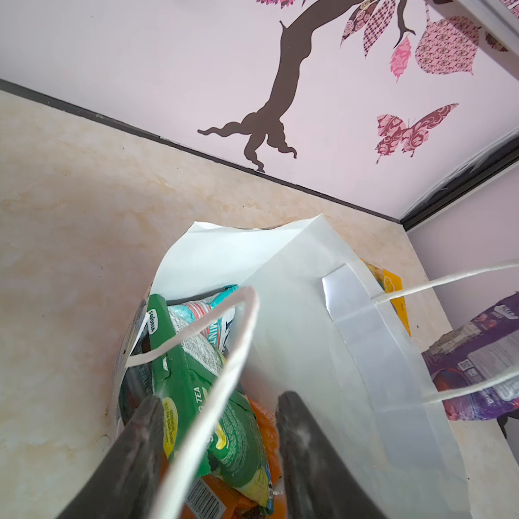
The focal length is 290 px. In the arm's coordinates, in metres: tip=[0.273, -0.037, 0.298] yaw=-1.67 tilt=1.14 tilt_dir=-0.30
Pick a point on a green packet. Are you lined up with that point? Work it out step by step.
Green packet: at (190, 405)
Going straight down, the gripper lands at: (106, 458)
Error right in the image: about 0.028 m
Error up in the image: about 0.021 m
Image right, in the arm's axes = (cos(yaw), sin(yaw)) = (cos(-1.67), sin(-1.67)) = (-0.099, -0.995)
Image up, in the arm's axes = (-sin(yaw), cos(yaw)) = (0.995, -0.099)
Move = error right * image right + error up * image up = 0.028 * (-0.099, -0.995) + 0.021 * (0.995, -0.099) = (0.018, -0.030) m
Target = tip + move = (0.273, -0.037) + (0.018, -0.030) = (0.291, -0.067) m
Length of the move = sqrt(0.018^2 + (-0.030)^2) = 0.035 m
Lined up (within 0.02 m)? 0.035 >= 0.02, so no
